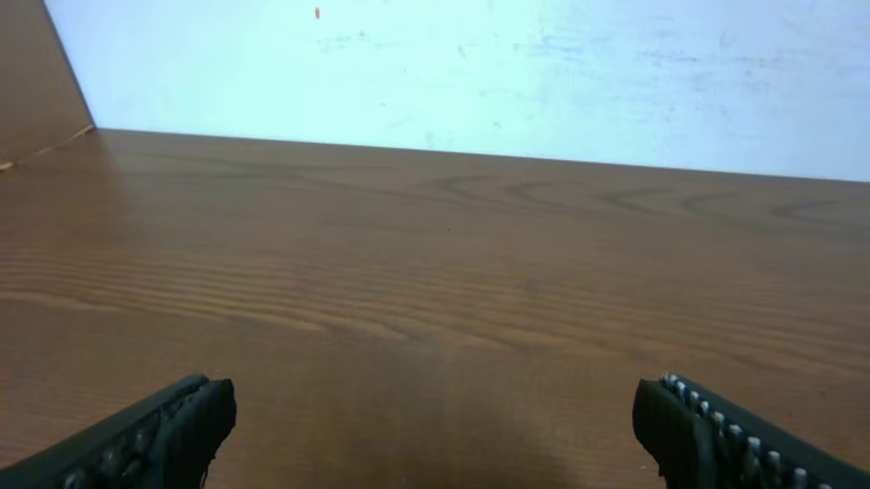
Q1. How far are the pincers' tips from the wooden side board near 437,299?
A1. 269 mm

